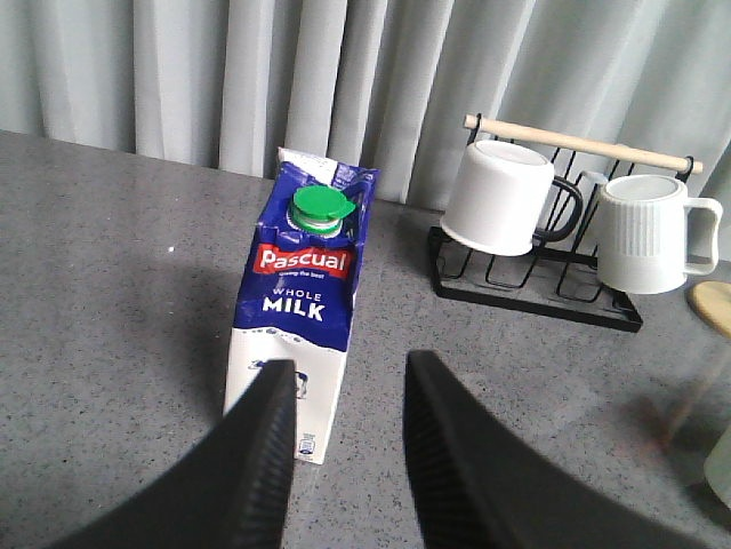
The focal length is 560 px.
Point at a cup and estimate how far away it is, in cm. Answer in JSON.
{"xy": [504, 182], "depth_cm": 51.3}
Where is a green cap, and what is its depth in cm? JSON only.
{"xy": [318, 211], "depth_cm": 30.6}
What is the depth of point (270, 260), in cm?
30.9
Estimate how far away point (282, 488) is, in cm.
9.3
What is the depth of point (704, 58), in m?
0.67
